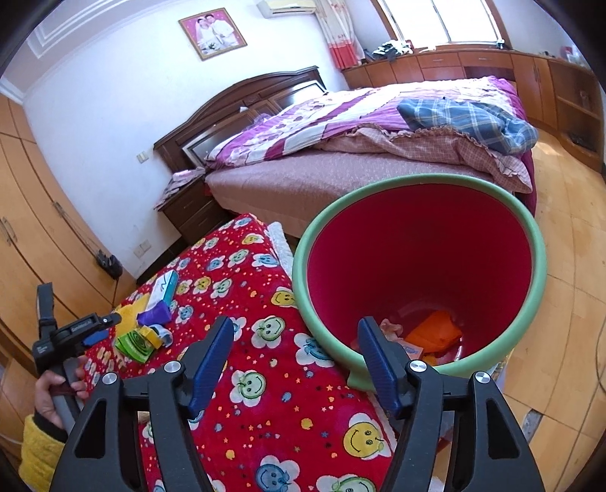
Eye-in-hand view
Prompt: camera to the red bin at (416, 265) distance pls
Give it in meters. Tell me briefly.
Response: Roughly 0.33 m.

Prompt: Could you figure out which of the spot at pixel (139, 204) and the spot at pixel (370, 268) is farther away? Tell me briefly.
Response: Farther: the spot at pixel (139, 204)

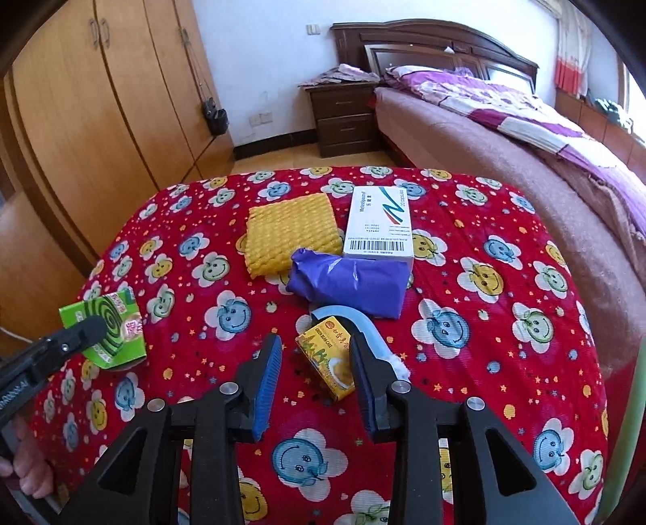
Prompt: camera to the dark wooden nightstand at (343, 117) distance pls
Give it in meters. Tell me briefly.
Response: Roughly 1.35 m.

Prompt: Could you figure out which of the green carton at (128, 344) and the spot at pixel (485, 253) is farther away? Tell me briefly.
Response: Farther: the spot at pixel (485, 253)

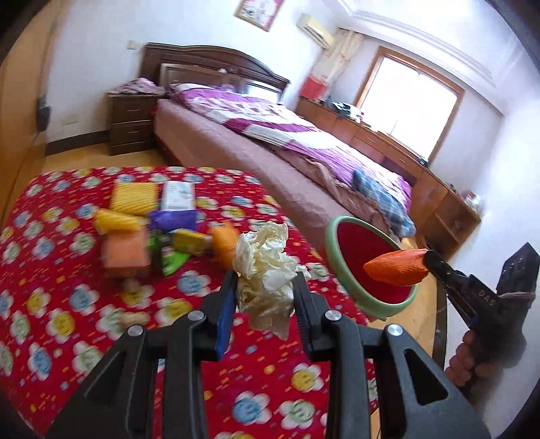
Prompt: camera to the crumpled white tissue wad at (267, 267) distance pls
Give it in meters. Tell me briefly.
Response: Roughly 0.10 m.

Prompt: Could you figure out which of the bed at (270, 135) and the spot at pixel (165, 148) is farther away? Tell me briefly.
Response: Farther: the spot at pixel (165, 148)

